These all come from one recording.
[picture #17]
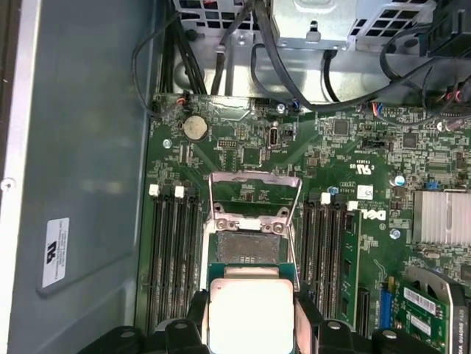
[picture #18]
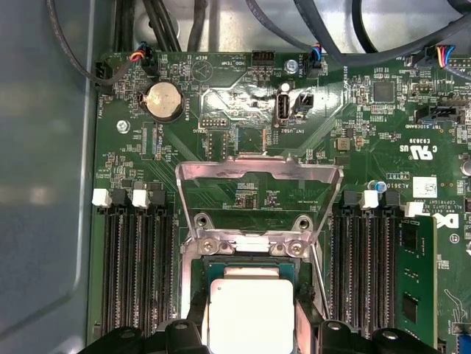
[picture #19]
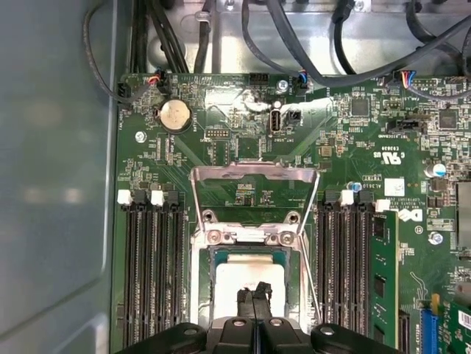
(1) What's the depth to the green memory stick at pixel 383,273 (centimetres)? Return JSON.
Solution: {"value_cm": 17.0}
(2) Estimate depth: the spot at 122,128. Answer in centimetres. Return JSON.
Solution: {"value_cm": 19.7}
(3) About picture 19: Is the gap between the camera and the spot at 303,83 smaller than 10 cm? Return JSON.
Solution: {"value": false}
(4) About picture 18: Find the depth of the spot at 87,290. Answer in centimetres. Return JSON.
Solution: {"value_cm": 16.2}
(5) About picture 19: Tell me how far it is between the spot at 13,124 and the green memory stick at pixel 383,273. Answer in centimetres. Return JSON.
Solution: {"value_cm": 19.7}
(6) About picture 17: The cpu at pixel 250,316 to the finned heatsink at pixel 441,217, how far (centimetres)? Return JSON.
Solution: {"value_cm": 18.4}
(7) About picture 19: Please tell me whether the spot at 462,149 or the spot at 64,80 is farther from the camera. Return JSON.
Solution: {"value": "spot at 462,149"}
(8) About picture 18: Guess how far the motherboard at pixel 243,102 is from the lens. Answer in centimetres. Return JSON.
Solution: {"value_cm": 16.5}
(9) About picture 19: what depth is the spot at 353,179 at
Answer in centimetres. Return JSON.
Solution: {"value_cm": 19.3}
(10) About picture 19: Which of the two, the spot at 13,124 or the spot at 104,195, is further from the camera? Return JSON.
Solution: {"value": "spot at 104,195"}
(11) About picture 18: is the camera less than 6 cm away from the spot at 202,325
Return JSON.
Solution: {"value": false}
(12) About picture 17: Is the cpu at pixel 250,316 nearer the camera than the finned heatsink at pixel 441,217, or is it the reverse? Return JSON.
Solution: {"value": "cpu"}
